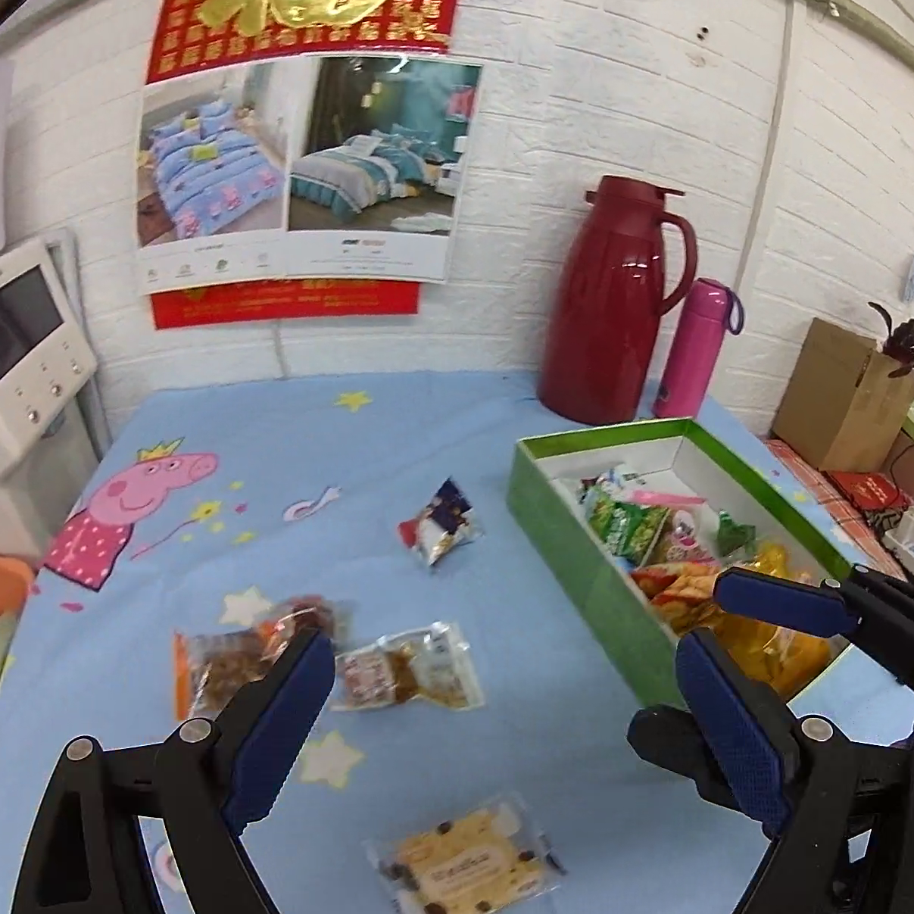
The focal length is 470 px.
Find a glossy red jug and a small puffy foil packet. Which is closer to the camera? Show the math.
Glossy red jug: pixel (609, 308), depth ≈ 48.5 cm
Small puffy foil packet: pixel (446, 523), depth ≈ 34.6 cm
Compare the depths: 34.6 < 48.5
Answer: small puffy foil packet
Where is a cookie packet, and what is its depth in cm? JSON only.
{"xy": [420, 664], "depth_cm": 28.2}
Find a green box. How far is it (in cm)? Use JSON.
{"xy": [677, 452], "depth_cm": 48.3}
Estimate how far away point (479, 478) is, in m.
0.45
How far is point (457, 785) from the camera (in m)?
0.23
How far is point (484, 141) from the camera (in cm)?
42.5
